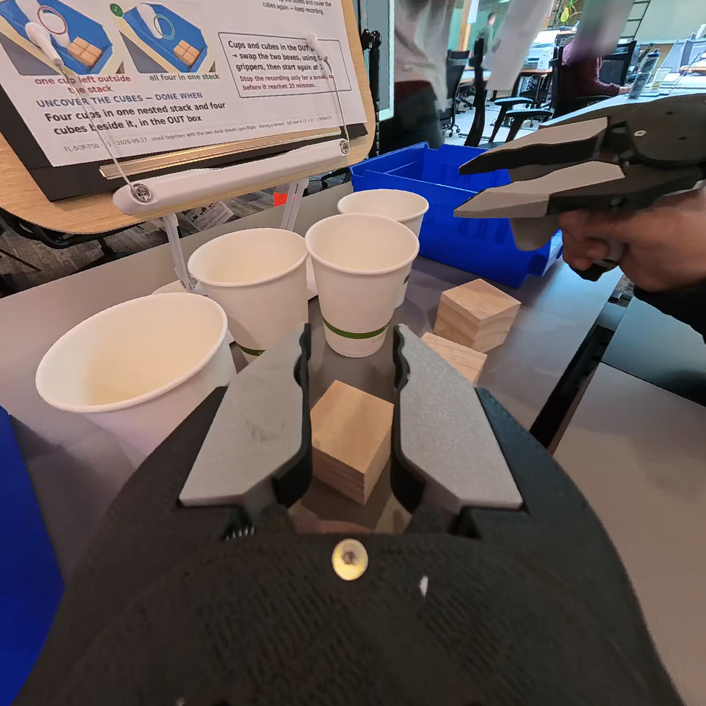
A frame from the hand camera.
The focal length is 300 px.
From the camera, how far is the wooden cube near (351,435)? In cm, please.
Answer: 18.0 centimeters
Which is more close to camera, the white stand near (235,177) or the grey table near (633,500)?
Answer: the grey table
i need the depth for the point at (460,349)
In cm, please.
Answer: 23.1 centimeters
